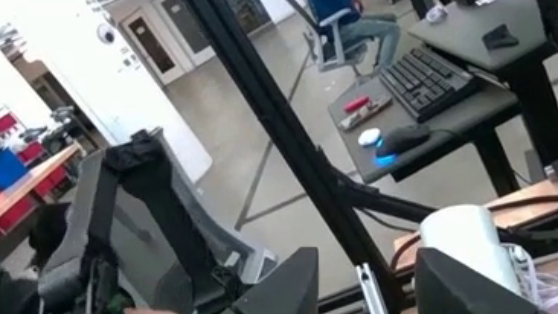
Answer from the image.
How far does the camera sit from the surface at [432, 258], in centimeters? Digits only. 9.4
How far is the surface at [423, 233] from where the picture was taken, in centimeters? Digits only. 60.2
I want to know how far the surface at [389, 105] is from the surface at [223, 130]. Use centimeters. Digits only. 429.2
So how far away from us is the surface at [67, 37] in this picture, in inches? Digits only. 165.3
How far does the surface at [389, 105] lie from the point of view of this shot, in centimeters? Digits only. 127.2
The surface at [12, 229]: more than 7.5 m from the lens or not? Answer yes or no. No.
